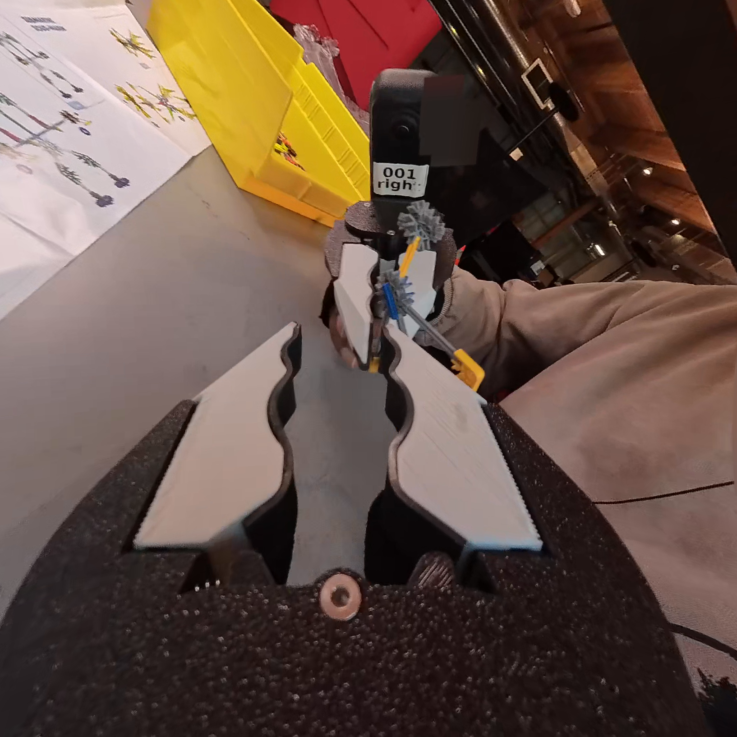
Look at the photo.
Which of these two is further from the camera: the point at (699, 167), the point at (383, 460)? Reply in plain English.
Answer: I think the point at (699, 167).
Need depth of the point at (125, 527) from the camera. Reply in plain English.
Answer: 63 mm from the camera.
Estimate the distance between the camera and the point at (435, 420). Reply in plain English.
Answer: I'd say 91 mm.
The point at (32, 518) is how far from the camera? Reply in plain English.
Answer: The camera is 114 mm from the point at (32, 518).
